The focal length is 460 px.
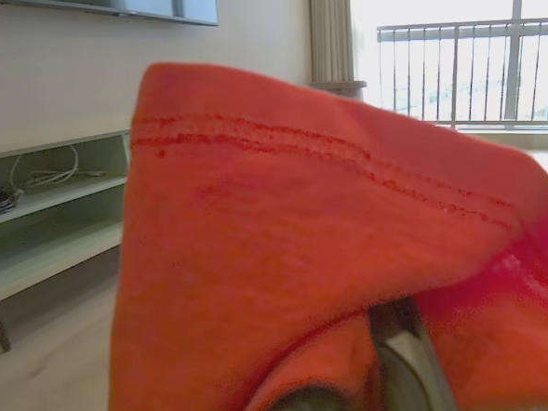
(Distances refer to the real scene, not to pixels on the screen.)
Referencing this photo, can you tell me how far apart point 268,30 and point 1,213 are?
217.3cm

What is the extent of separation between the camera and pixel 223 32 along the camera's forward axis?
8.564 feet

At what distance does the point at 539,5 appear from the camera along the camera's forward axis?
3.071m

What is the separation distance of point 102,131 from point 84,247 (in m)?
0.355

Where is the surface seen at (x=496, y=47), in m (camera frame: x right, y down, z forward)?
(1.710, -1.228, 3.289)

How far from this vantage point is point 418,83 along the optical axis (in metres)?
3.636

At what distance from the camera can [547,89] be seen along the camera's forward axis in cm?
321.4

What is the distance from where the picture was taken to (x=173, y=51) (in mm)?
2278

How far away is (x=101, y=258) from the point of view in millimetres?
1894

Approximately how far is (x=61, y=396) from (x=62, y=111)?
1.069m

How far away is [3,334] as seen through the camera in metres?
1.324

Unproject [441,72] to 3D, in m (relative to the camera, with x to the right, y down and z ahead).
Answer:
(1.346, -1.084, 3.526)

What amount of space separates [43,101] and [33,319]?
0.740 metres

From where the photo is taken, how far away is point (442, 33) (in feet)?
11.267

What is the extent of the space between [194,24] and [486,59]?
2295mm

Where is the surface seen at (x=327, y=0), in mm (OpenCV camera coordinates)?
(396, -1546, 3403)

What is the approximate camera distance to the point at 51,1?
163.9 centimetres
